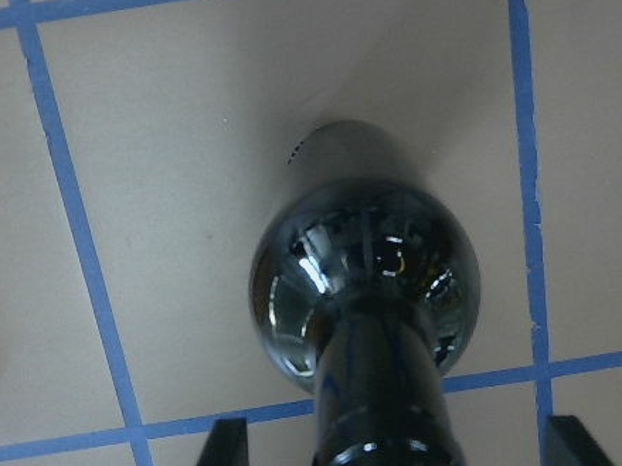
- So is the point at [305, 251] further from the camera than 0.3 metres, would you say?
- No
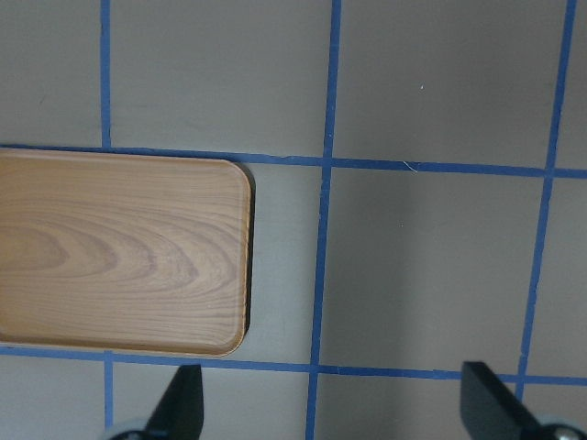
- So is the point at [47, 121] further from the camera than 0.88 metres, would you say?
- No
